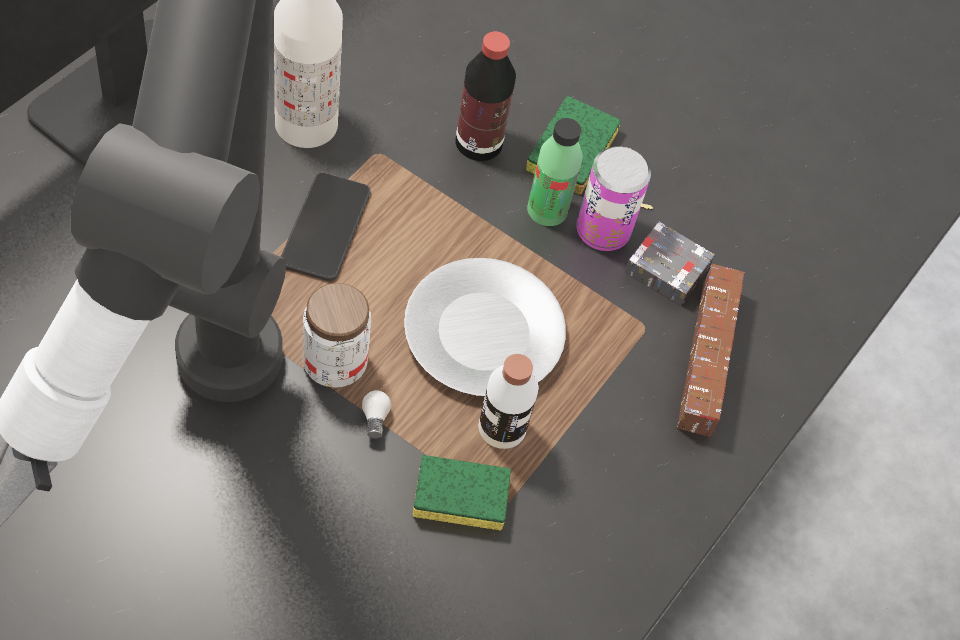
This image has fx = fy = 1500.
**Question:** What is the depth value of the can @ (613, 198)? Use meters. Leave out the unit.
**Answer:** 1.68

**Question:** What distance separates the box @ (711, 351) from the camera? Use meters. Leave out the unit.
**Answer:** 1.66

**Question:** How far is the box @ (711, 351) to the can @ (613, 198)? Use meters. Leave out the unit.
**Answer:** 0.20

